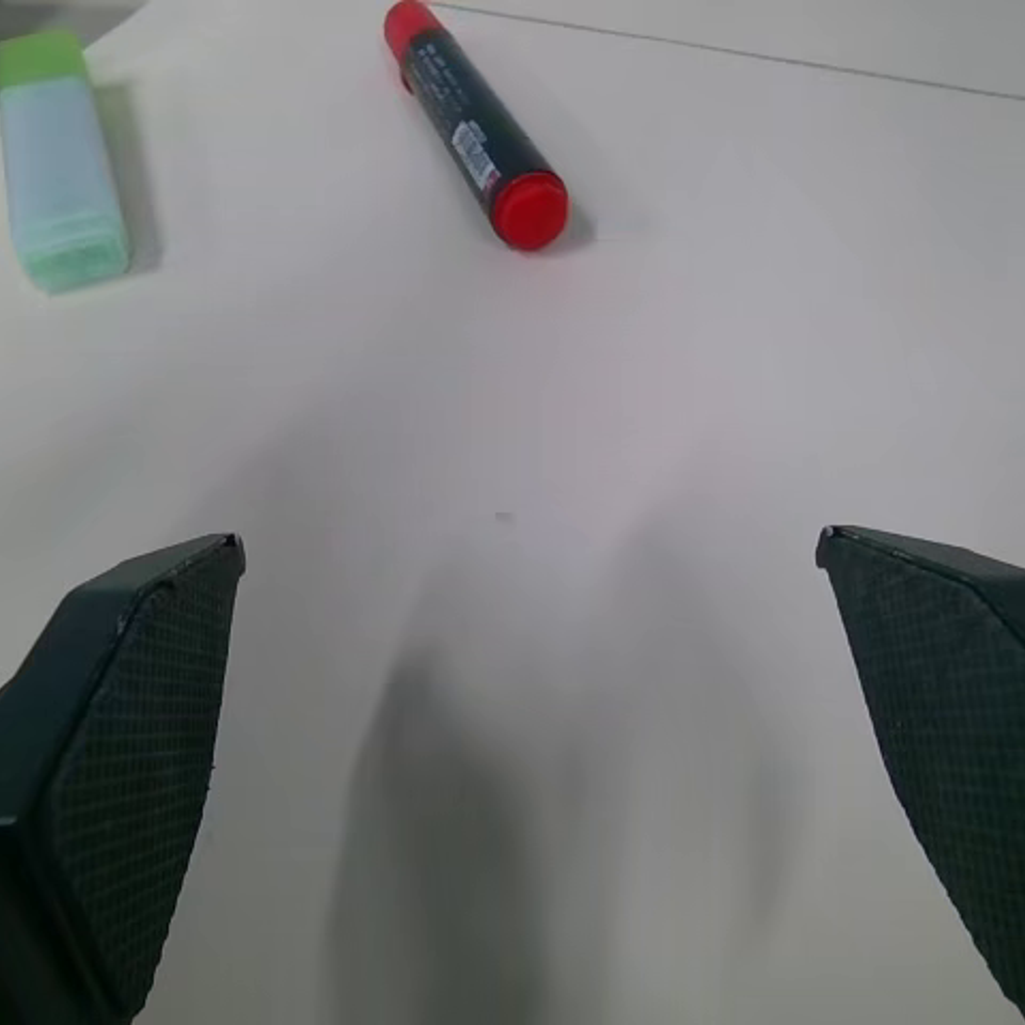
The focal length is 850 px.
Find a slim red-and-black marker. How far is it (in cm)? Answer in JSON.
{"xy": [526, 201], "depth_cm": 18.5}
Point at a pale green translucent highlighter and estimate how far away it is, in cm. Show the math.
Location: (69, 235)
Opposite edges: (7, 172), (104, 148)
Apparent span = √((104 - 7)² + (172 - 148)²) = 100 px
Real span ≈ 2.3 cm
Depth = focal length × real span / apparent span = 850 × 2.3 / 100 = 19.5 cm
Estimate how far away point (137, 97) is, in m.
0.23
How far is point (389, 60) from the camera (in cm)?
24.8
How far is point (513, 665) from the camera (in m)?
0.14
